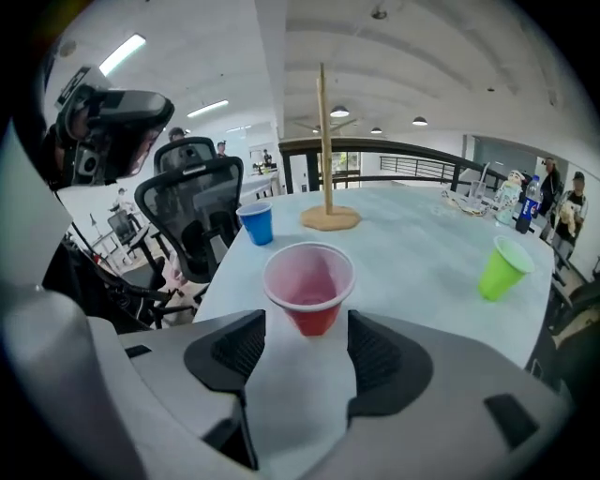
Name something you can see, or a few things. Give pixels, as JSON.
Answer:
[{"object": "red cup", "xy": [309, 287]}]

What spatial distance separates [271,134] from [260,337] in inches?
218.22

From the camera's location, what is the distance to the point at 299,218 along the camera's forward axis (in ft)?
1.31

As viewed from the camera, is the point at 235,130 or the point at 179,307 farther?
the point at 235,130

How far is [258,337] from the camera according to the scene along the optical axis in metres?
0.08

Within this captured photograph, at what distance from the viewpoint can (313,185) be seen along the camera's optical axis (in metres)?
0.84

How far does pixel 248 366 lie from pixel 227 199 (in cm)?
82.1

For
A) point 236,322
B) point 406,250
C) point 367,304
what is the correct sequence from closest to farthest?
point 236,322 → point 367,304 → point 406,250

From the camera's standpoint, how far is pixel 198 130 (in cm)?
333.0

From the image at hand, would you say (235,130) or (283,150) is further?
(235,130)

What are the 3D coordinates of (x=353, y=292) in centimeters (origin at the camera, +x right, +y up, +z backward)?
(6.6, -6.8, -18.0)

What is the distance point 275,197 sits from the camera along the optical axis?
66.0 centimetres

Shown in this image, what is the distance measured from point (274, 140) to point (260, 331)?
548.5 centimetres

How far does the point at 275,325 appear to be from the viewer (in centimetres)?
15.0

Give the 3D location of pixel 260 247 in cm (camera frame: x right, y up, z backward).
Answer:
(-9.6, -1.1, -29.5)

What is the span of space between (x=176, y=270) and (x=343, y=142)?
1224 mm

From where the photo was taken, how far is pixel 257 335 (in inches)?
3.15

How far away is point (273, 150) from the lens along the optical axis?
4364 mm
